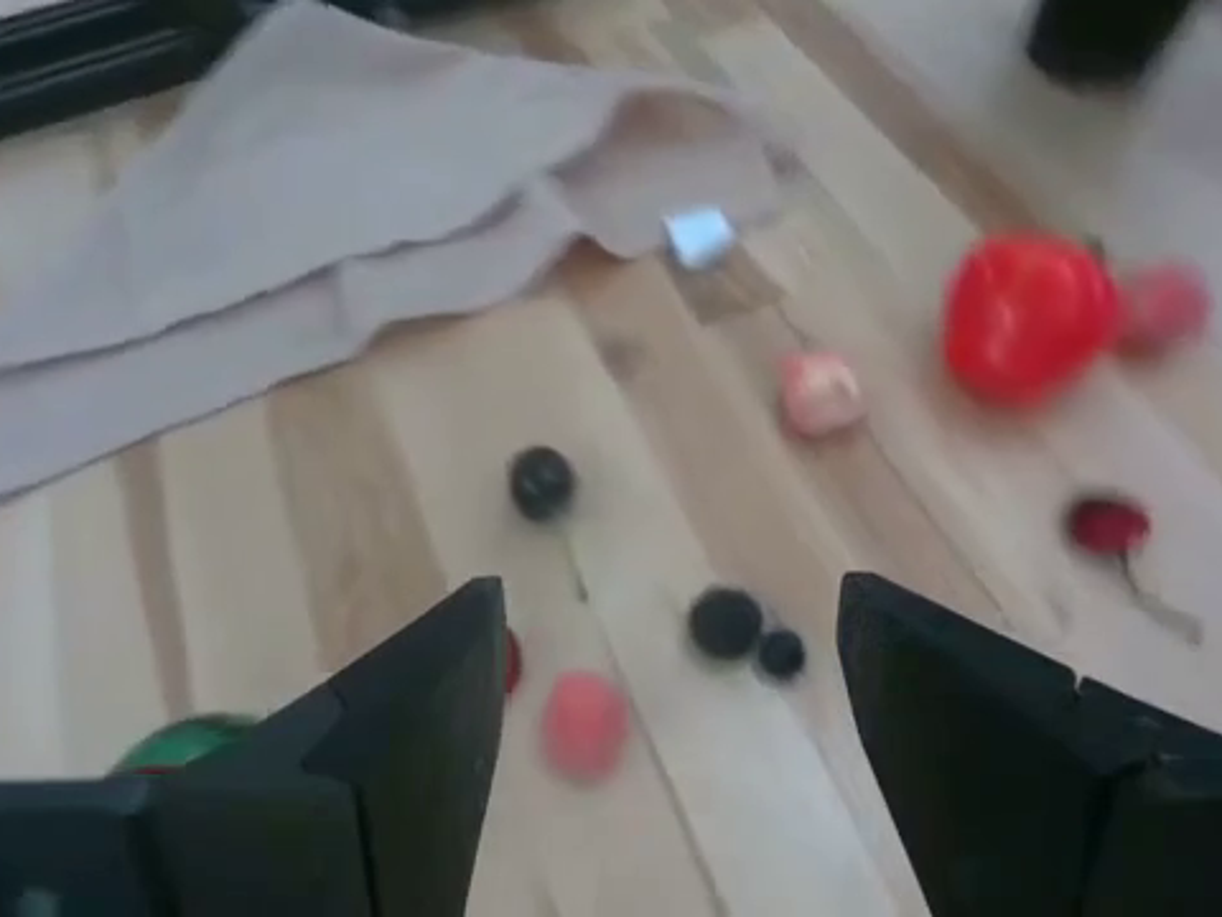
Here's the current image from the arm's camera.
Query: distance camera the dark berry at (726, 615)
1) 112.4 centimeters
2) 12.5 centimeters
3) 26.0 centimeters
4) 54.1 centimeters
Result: 3
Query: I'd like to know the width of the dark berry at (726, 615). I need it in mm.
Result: 22 millimeters
